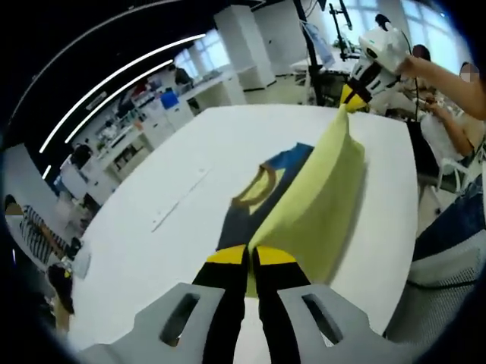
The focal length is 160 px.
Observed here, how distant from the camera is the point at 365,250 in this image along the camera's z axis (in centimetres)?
20.2

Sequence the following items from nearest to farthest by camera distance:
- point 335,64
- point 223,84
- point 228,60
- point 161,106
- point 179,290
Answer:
point 179,290
point 335,64
point 161,106
point 223,84
point 228,60

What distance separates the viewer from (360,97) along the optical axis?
0.23m

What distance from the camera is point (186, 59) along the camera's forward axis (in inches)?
160.68

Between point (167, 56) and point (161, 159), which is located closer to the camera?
point (161, 159)

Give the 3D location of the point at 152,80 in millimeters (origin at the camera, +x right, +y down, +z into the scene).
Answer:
(-3195, -3203, 3821)

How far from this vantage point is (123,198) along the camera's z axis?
609 millimetres

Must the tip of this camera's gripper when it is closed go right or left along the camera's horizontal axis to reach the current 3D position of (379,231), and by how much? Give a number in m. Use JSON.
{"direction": "right", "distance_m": 0.239}

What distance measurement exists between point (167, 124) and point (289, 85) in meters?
2.85

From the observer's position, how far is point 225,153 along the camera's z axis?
1.783 feet

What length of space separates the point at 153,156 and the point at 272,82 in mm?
3962

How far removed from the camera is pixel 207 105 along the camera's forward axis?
315.0 cm

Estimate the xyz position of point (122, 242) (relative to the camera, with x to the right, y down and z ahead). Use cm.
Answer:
(-44.3, 22.4, 39.5)

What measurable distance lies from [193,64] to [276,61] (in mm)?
2792

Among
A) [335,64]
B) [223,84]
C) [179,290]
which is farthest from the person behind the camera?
[223,84]

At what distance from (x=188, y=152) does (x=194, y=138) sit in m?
0.13

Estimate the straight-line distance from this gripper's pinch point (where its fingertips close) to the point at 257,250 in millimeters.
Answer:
19

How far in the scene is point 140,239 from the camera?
381 millimetres

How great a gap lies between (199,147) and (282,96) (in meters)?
2.76

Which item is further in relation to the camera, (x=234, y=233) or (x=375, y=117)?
(x=375, y=117)

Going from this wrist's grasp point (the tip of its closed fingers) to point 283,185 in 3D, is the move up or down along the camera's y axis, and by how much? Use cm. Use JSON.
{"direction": "up", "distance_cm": 3.7}

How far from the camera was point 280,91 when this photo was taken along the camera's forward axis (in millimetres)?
3125

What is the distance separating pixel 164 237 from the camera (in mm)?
363

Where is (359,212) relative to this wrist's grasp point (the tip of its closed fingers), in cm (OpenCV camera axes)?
(21.4, 1.5, 13.0)

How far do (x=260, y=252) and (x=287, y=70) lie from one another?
191.68 inches

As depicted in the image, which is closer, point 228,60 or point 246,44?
point 246,44

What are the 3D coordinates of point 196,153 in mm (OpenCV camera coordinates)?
(-217, -101, 621)
